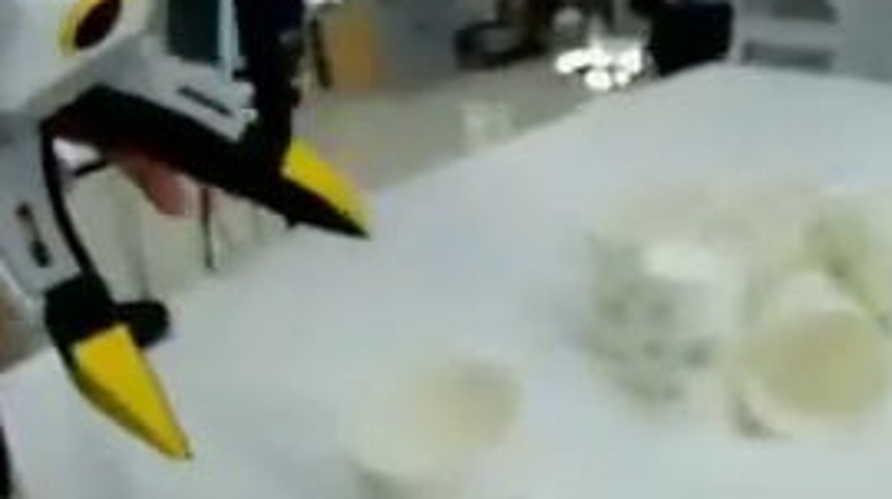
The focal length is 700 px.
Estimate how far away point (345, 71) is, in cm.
530.0
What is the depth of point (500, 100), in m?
4.812
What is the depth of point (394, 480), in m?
0.233
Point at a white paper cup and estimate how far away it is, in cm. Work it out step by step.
Position in the image: (431, 447)
Opposite edges: (363, 482), (524, 476)
Apparent size = sqrt((524 - 363)**2 + (482 - 476)**2) = 161 px
True size ~ 5.8 cm
Distance from the camera = focal length * true size / apparent size = 700 * 5.8 / 161 = 25.2 cm
